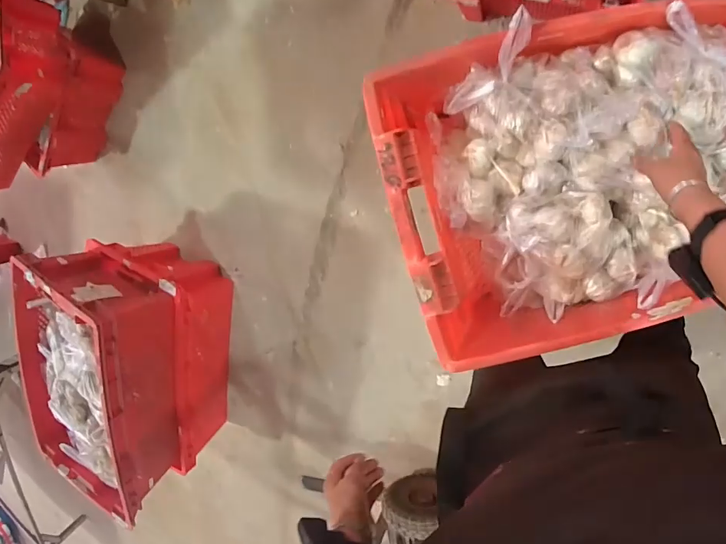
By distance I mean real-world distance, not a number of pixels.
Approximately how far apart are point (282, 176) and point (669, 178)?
1022 mm

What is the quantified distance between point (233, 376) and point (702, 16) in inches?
58.70

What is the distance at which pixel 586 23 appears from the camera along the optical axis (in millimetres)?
487

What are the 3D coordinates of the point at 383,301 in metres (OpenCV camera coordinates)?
(0.054, 0.079, 1.263)

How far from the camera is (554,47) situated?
557 mm

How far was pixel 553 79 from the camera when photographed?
54.3 centimetres

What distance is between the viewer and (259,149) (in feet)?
4.208

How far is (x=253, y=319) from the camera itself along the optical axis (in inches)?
54.15

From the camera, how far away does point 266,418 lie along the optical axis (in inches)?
56.15

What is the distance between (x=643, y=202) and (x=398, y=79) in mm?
383

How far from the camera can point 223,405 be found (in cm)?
145.9

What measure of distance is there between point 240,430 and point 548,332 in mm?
1182

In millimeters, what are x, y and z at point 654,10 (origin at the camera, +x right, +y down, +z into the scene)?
(353, -344, 451)

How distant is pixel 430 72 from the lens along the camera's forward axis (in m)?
0.594

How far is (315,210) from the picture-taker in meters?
1.254

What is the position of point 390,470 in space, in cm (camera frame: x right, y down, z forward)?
(4.8, 60.0, 135.3)
